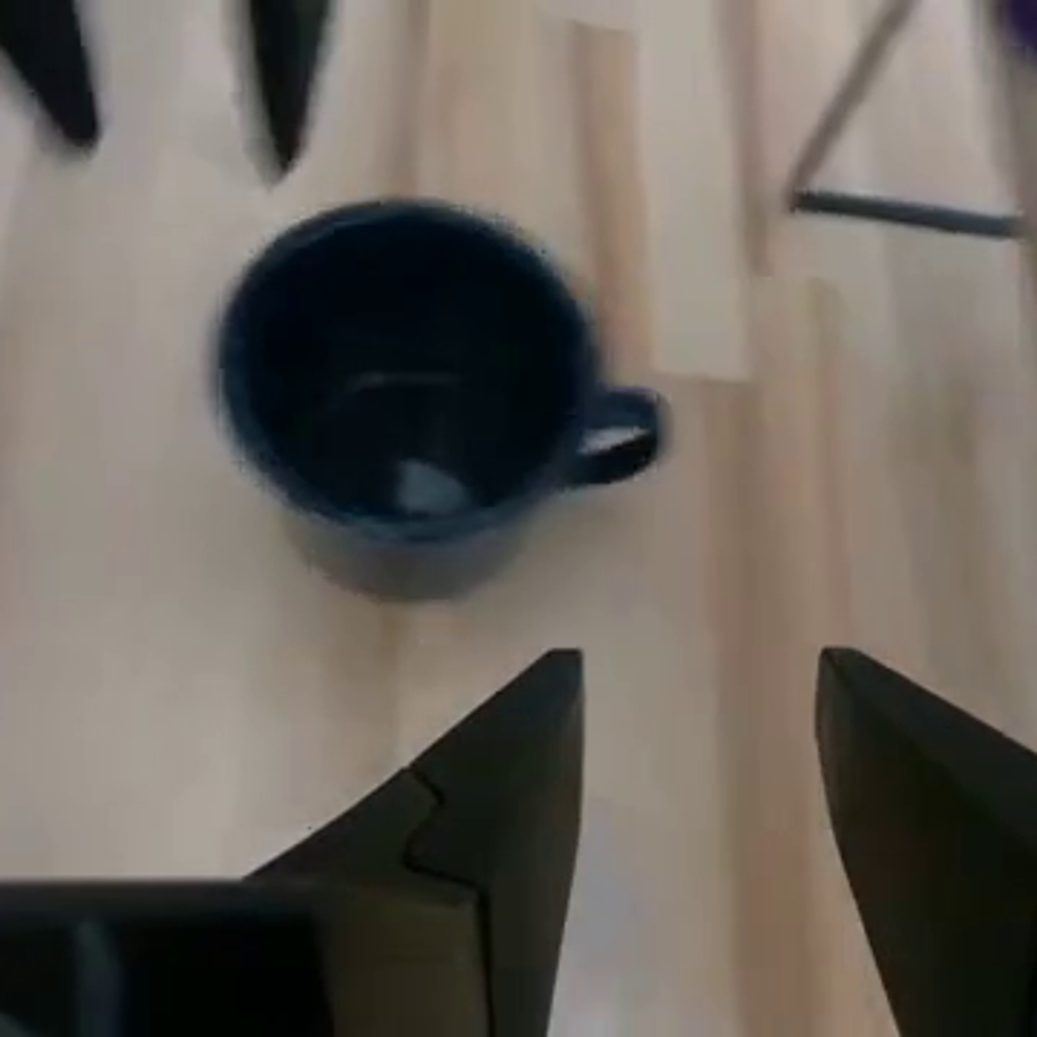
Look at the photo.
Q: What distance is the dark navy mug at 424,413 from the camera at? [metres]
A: 0.339 metres
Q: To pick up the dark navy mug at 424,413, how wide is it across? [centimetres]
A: 9.8 centimetres
